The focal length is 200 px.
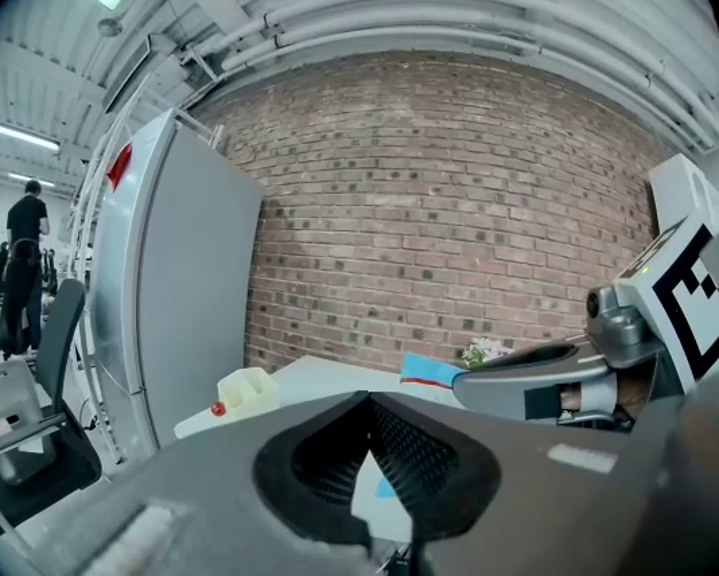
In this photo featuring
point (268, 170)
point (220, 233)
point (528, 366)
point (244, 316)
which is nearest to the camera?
point (528, 366)

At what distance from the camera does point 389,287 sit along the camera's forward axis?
2.568 feet

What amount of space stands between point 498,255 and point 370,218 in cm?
52.6

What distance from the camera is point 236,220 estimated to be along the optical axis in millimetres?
731

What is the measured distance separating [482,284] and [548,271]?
29.9cm

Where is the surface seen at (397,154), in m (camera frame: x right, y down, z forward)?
(0.164, -0.583, 0.786)

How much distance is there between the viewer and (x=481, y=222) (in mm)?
703

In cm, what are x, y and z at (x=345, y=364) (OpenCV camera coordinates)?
(-5.9, 31.4, 80.2)

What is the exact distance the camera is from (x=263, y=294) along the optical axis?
918mm

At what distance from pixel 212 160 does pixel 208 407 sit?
3.054 ft

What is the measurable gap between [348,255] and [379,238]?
141 mm

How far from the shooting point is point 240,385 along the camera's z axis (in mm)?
365

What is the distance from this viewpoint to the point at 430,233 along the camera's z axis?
0.751 metres

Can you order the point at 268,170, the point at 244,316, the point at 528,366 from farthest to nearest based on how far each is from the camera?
the point at 268,170, the point at 244,316, the point at 528,366

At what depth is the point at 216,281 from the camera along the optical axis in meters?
0.677

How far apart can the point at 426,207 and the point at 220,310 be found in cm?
90.7

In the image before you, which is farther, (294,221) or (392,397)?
(294,221)

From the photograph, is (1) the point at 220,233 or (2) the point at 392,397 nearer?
(2) the point at 392,397

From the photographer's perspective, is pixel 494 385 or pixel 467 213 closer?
pixel 494 385

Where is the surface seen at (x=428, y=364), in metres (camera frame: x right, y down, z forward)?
(0.057, 0.063, 0.156)

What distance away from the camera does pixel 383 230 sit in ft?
2.605

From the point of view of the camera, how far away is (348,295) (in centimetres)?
82.0

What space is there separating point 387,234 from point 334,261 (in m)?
0.241
